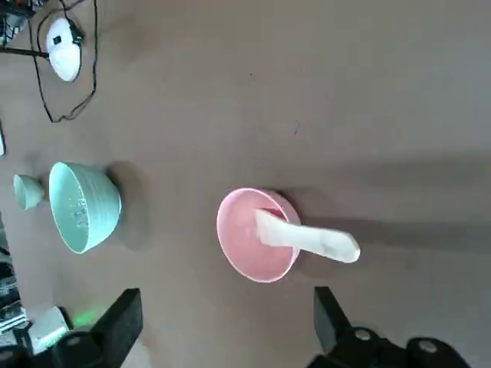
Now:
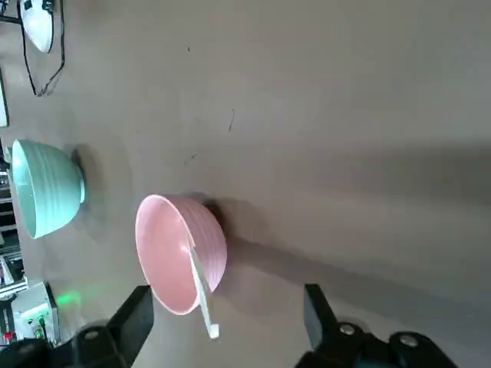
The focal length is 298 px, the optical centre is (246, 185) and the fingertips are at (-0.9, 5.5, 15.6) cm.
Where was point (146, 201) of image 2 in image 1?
[232, 194]
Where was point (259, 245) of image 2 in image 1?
[331, 219]
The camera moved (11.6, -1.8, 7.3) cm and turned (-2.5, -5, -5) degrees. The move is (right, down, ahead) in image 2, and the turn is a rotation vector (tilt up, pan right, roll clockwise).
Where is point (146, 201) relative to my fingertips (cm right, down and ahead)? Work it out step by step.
Same point in image 1: (232, 194)
Lens distortion: small
With the camera's turn undone = (232, 194) rotated by (2.5, 5, 5) degrees = (258, 181)
Shift in x = 258 - 146 = 112 px
Pixels from centre = 258 - 246 = 12 px
Depth = (focal length * move right - pixels from centre * move ahead) / shift = (298 * 11.6 - 12 * 7.3) / 112 = (3456.8 - 87.6) / 112 = 3369.2 / 112 = 30.1 cm
Right of the camera = (x - centre x) * depth / focal length = (146 - 246) * 30.1 / 298 = -10.1 cm
Down from the camera = (y - centre y) * depth / focal length = (201 - 185) * 30.1 / 298 = 1.6 cm
From the fingertips = (right, down, depth) - fingertips = (-10.1, 1.6, 30.1) - (-0.9, 5.5, 15.6) = (-9.2, -3.9, 14.5) cm
Between the fingers? no
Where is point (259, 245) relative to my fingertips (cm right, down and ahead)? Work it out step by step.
Same point in image 1: (331, 219)
Lens distortion: small
With the camera's turn undone = (331, 219) rotated by (2.5, 5, 5) degrees = (357, 215)
Shift in x = 357 - 259 = 98 px
Pixels from centre = 357 - 246 = 111 px
Depth = (focal length * move right - pixels from centre * move ahead) / shift = (298 * 11.6 - 111 * 7.3) / 98 = (3456.8 - 810.3) / 98 = 2646.5 / 98 = 27.0 cm
Right of the camera = (x - centre x) * depth / focal length = (259 - 246) * 27.0 / 298 = 1.2 cm
Down from the camera = (y - centre y) * depth / focal length = (245 - 185) * 27.0 / 298 = 5.4 cm
From the fingertips = (right, down, depth) - fingertips = (1.2, 5.4, 27.0) - (-0.9, 5.5, 15.6) = (2.1, -0.1, 11.4) cm
Between the fingers? no
